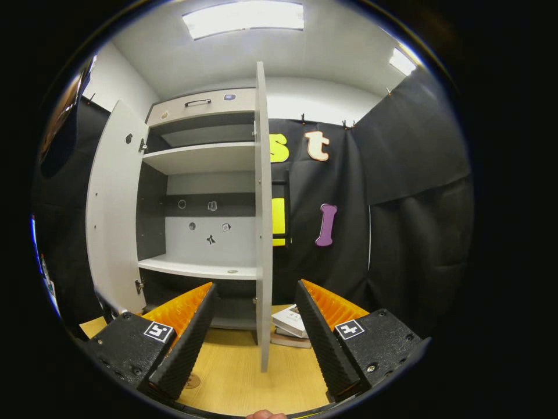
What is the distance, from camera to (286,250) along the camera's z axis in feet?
3.19

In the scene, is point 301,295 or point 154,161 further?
point 154,161

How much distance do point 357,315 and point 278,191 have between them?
909 mm

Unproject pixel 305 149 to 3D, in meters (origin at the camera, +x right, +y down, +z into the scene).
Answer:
(0.180, -0.435, 1.053)

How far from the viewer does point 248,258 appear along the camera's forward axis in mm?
853

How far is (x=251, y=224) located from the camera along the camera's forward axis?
87.2 cm

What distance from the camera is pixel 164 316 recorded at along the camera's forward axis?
7.0 cm

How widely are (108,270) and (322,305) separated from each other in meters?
0.67

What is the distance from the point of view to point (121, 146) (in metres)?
0.39

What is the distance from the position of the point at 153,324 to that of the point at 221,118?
2.520 ft

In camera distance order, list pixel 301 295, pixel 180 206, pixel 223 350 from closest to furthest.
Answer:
pixel 301 295 → pixel 223 350 → pixel 180 206

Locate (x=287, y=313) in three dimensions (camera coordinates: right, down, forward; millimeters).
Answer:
(47, 421, 526)

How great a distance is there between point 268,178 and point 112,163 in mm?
571

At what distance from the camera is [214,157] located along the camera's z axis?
0.65 m

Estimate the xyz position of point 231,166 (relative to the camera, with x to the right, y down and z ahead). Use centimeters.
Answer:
(-21.5, -22.9, 77.6)

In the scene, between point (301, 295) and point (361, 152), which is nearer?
point (301, 295)

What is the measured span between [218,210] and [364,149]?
1034 millimetres

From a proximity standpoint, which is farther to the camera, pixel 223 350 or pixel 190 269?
pixel 190 269

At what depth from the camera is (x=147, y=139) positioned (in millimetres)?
559

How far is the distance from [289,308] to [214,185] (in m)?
0.76

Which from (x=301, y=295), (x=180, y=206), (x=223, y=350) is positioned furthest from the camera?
(x=180, y=206)

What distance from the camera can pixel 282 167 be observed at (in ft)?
3.32

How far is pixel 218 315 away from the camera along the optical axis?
521 millimetres
